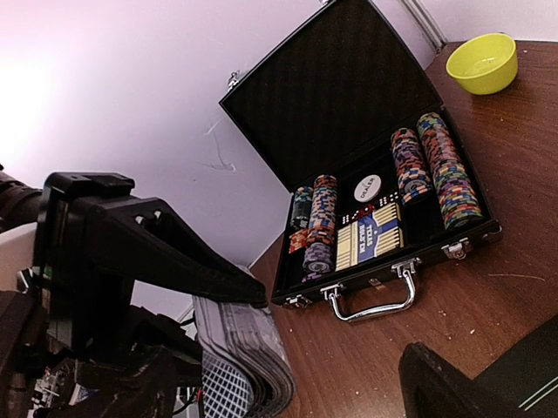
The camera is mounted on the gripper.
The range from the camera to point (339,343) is 304 mm.
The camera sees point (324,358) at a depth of 305 mm.
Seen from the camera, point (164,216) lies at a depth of 140 mm.
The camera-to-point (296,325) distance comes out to 373 mm.
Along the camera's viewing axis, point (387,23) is 323 mm out.
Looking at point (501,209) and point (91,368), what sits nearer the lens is point (91,368).
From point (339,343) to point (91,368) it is 266 mm.
